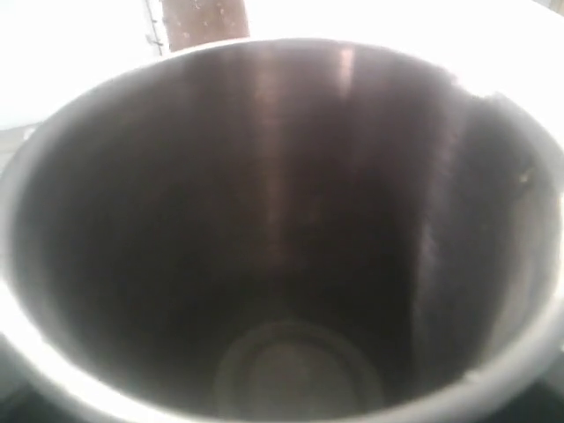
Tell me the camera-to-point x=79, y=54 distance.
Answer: ~413 millimetres
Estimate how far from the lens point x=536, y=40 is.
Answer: ~376 millimetres
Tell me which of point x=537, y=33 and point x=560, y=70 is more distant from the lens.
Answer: point x=537, y=33
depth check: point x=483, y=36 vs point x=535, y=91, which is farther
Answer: point x=483, y=36
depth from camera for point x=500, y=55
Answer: ~353 millimetres
